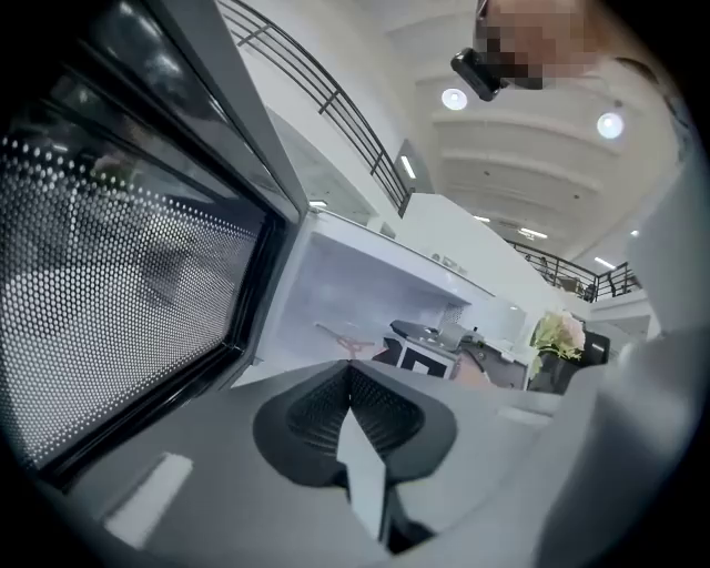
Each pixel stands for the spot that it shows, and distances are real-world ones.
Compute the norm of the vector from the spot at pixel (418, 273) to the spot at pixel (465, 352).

From the spot at pixel (418, 273) to the spot at pixel (465, 352) it is 4.8 inches.

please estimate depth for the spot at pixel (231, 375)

The camera is separated from the spot at pixel (231, 375) by 5.8 inches.

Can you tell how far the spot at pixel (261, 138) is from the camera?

Along the camera's viewing axis, the spot at pixel (261, 138) is 2.6 inches out.

